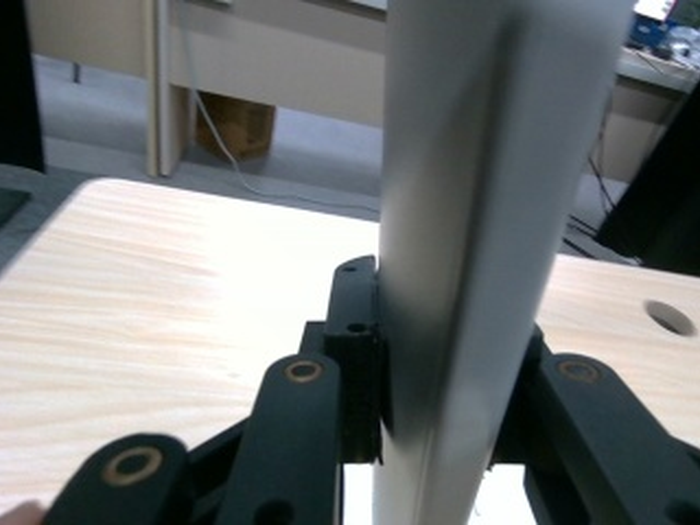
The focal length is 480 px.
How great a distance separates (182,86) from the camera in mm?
1530

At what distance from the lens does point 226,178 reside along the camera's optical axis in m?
1.80

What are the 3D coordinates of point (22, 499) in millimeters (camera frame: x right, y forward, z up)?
(-142, 213, -104)

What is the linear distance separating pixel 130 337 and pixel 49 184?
4.876ft

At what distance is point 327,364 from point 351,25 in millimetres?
1519

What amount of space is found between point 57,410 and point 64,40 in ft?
5.06

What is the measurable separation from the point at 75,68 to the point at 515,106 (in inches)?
107.27

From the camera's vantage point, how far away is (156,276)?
341 mm

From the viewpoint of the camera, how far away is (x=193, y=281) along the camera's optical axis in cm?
34.6

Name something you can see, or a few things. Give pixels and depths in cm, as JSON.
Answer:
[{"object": "stem", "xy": [460, 219], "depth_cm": 5.1}]

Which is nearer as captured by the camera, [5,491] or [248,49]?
[5,491]

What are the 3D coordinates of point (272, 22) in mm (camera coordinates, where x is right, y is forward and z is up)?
(-227, 1408, 706)

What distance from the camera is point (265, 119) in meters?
1.90

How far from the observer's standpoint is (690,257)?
136.3 centimetres

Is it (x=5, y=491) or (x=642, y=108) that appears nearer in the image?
(x=5, y=491)

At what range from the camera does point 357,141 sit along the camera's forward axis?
7.760ft

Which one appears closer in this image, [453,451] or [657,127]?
[453,451]

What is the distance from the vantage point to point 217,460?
6.5 centimetres
